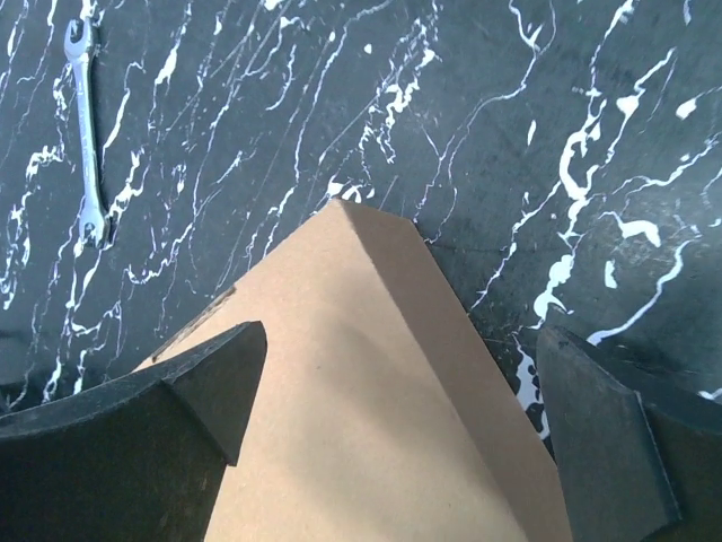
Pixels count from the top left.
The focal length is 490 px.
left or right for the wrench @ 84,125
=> left
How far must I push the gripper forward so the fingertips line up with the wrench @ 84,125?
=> about 25.1 centimetres
